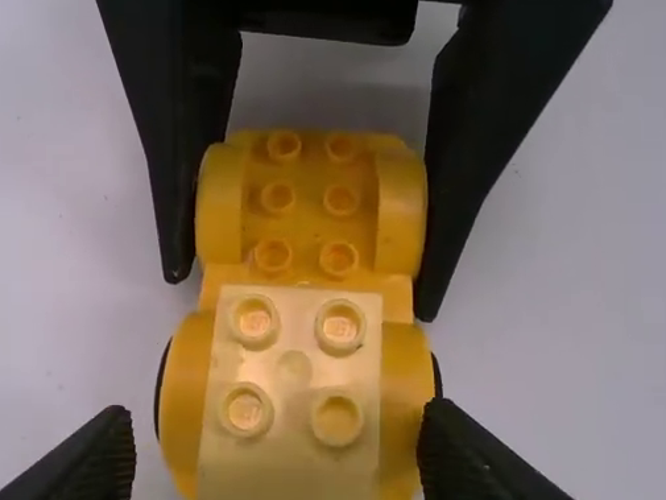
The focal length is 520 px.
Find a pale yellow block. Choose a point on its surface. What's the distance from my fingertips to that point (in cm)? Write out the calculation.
Where the fingertips would meet: at (277, 430), depth ~ 9.5 cm
Pale yellow block: at (292, 488), depth ~ 8.9 cm
Forward = object depth - fingertip depth = 8.9 - 9.5 = -0.6 cm
Right of the fingertips ~ 0.2 cm
Down from the fingertips ~ 0.8 cm
Distance = sqrt(forward**2 + right**2 + down**2) = sqrt((-0.6)**2 + 0.2**2 + 0.8**2) = 1.0 cm
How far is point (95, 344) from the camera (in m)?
0.14
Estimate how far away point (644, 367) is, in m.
0.13
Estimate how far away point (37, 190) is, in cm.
16.6
